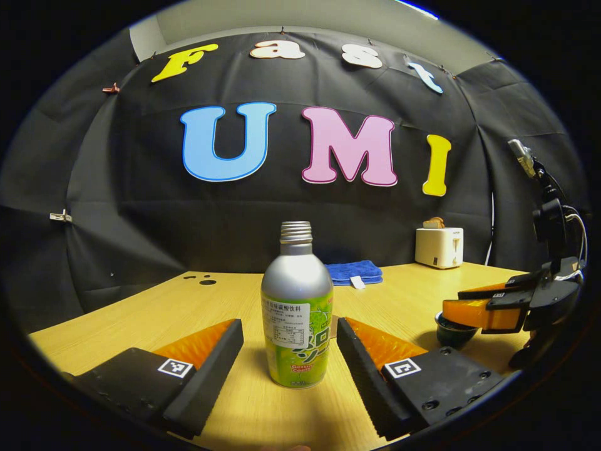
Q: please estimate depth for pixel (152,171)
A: 19.2 in.
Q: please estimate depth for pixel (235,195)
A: 22.0 in.
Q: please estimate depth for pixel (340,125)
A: 21.7 in.
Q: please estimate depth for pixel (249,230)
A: 23.4 in.
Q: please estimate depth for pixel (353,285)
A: 19.7 in.
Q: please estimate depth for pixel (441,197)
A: 26.5 in.
